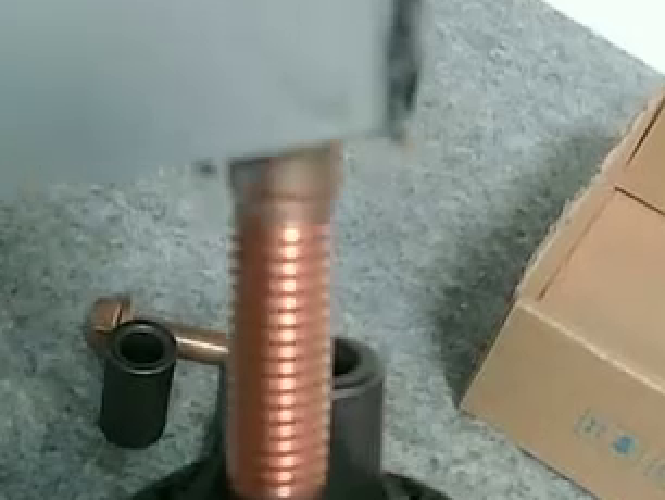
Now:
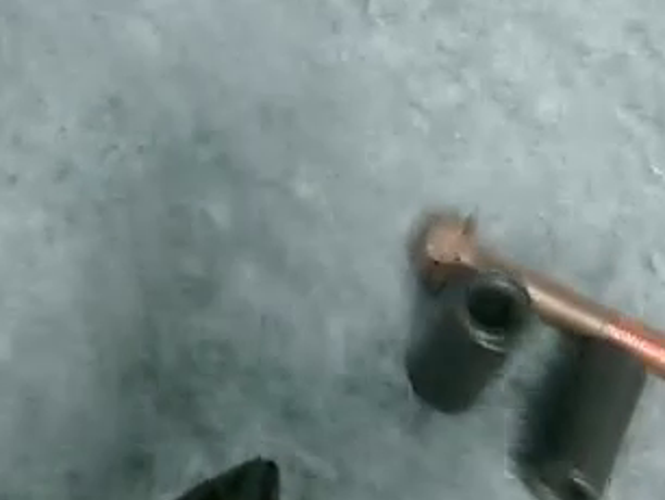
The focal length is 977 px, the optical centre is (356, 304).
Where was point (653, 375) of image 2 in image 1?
hidden
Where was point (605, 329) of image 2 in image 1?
hidden
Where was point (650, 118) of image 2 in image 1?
hidden
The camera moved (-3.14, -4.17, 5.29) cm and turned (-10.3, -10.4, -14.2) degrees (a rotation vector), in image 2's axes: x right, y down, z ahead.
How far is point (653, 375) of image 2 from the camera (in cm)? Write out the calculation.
In image 1: hidden, so can't triangulate
Estimated depth ≈ 22.7 cm
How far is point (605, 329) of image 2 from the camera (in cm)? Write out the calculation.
In image 1: hidden, so can't triangulate
Estimated depth ≈ 22.0 cm
